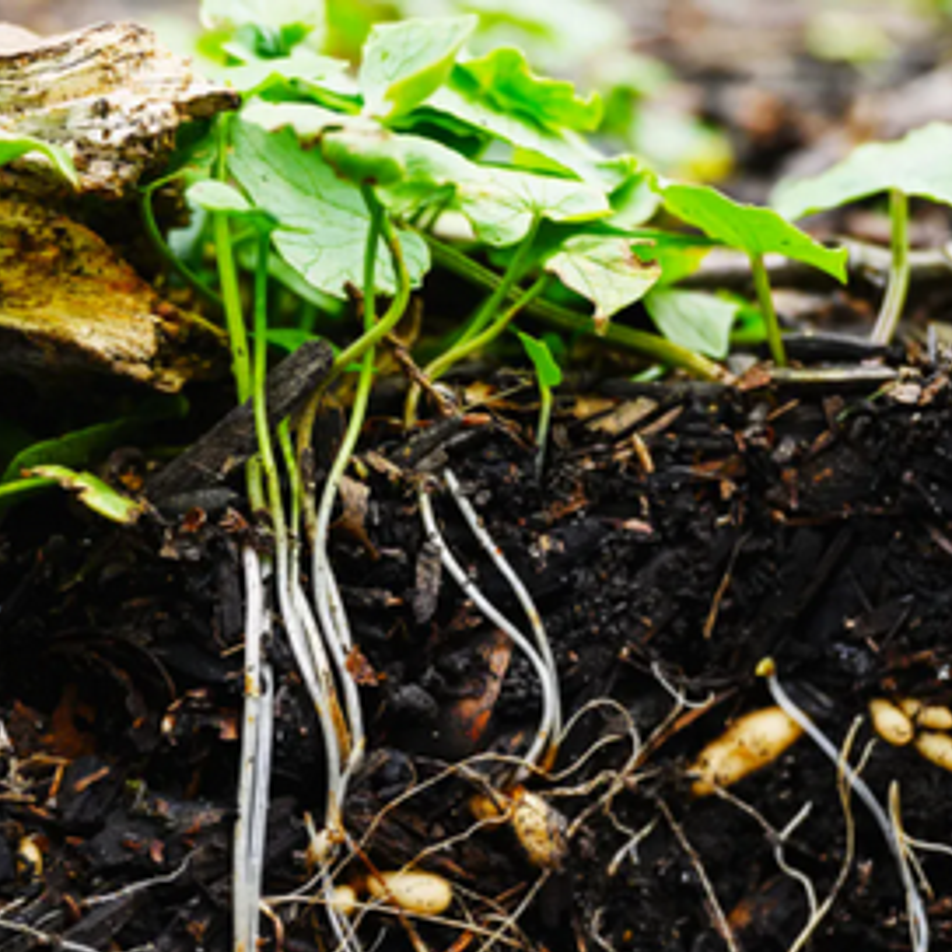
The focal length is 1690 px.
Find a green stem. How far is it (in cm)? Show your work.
Position in the image: (582, 320)
Opposite edges: (432, 257), (726, 379)
Apparent size = sqrt((726 - 432)**2 + (379 - 257)**2) = 318 px
Physical size ~ 4.0 cm
Distance = focal length * physical size / apparent size = 1690 * 4.0 / 318 = 21.3 cm
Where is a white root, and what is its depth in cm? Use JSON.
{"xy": [243, 876], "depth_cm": 17.7}
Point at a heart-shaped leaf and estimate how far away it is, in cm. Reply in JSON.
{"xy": [890, 173], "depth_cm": 21.4}
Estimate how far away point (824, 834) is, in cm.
19.7
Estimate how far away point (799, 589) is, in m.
0.20
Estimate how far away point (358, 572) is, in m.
0.19
